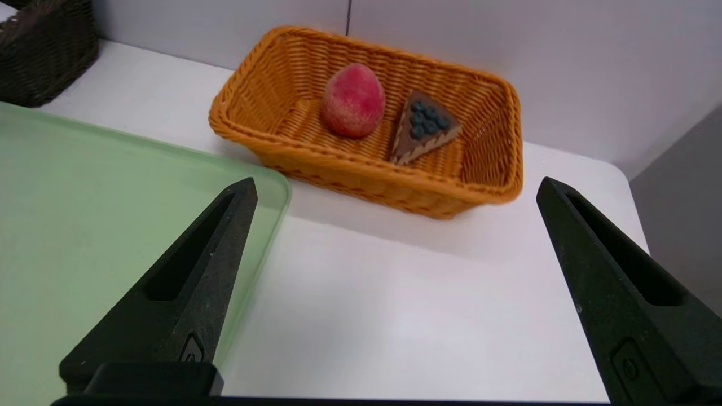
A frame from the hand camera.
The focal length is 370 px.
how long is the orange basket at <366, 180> 30.0 centimetres.
